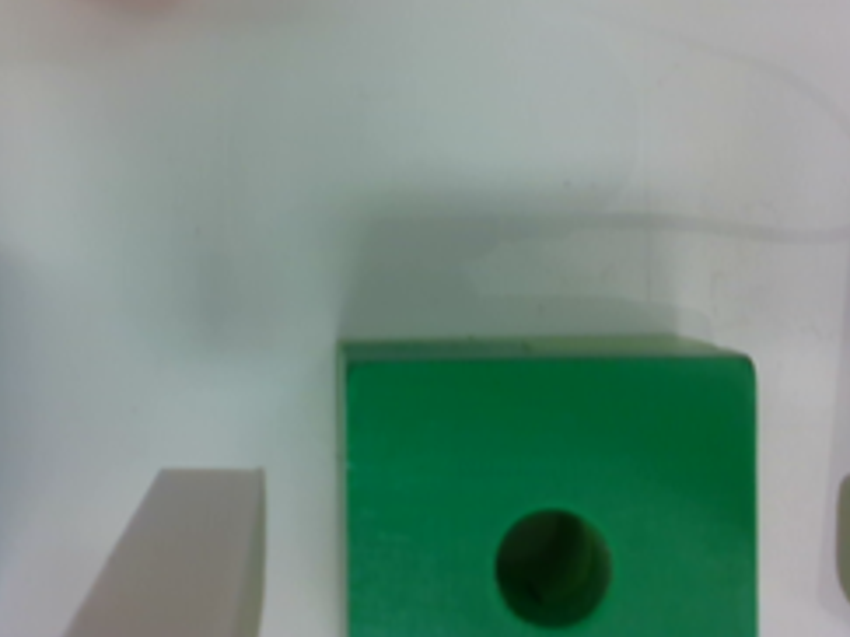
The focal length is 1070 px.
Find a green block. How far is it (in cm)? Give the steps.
Position in the image: (550, 491)
Endpoints: (349, 497), (755, 492)
Span in pixels = sqrt((755 - 349)^2 + (497 - 492)^2) = 406 px
Actual span ≈ 5.8 cm
Distance = focal length * actual span / span in pixels = 1070 * 5.8 / 406 = 15.3 cm
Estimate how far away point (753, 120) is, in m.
0.186
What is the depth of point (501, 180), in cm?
18.5
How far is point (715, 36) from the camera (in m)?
0.186
